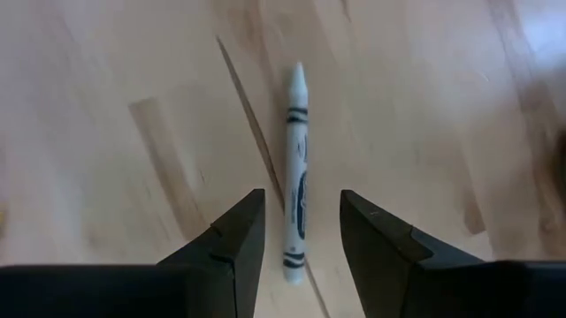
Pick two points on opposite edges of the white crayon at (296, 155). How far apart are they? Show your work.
True size ≈ 9.4 cm
Endpoints: (293, 283), (299, 63)
Apparent size = √((299 - 293)² + (283 - 63)²) = 220 px
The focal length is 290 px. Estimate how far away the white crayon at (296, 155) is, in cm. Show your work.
Depth = focal length × true size / apparent size = 290 × 9.4 / 220 = 12.4 cm
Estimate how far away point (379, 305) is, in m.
0.075
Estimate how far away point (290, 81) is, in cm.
12.1
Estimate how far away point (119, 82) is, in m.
0.114
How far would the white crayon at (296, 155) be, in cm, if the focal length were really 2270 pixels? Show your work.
Depth = focal length × true size / apparent size = 2270 × 9.4 / 220 = 97.0 cm
